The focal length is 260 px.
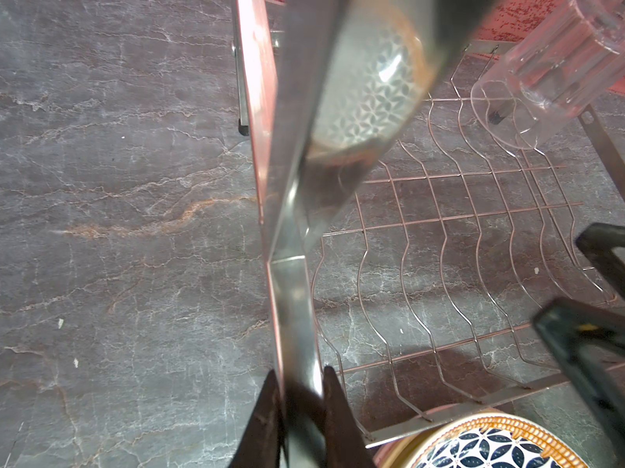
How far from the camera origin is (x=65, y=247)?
0.642 ft

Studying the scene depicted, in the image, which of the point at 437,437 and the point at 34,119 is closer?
the point at 437,437

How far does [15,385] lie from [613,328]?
31.0cm

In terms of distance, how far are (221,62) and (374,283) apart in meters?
0.27

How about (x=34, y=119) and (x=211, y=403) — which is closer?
(x=211, y=403)

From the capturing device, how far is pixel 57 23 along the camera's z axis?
0.824 feet

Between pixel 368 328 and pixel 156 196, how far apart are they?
8.33 inches

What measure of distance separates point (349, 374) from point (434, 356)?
79 mm

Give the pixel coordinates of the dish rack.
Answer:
[290,291]

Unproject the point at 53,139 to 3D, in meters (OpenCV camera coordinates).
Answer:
(-0.225, -0.077, 0.217)

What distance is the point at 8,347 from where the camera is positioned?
6.71 inches

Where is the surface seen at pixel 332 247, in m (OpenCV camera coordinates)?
(0.017, 0.011, 0.245)

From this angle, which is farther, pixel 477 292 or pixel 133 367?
pixel 477 292

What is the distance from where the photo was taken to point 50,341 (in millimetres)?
177

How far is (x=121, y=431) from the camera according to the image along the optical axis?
172 mm

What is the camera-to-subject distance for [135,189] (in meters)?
0.22

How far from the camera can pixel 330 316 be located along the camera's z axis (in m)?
0.23

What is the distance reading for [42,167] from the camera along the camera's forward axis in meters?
0.21
